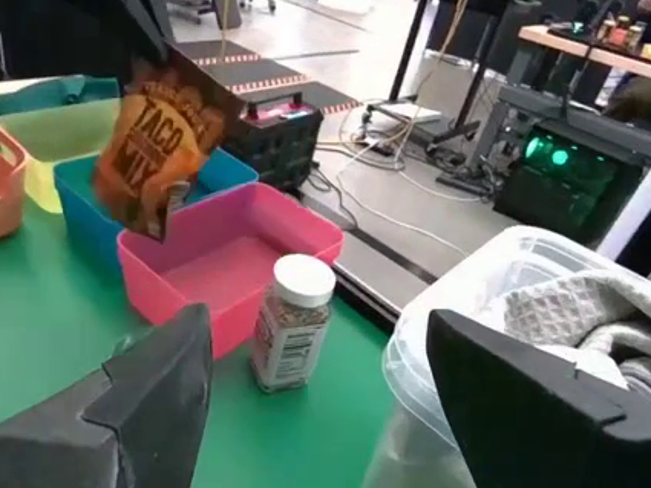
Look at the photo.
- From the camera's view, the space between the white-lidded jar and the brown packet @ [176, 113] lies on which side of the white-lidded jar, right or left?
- left
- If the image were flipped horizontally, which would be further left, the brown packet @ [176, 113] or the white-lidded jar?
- the white-lidded jar
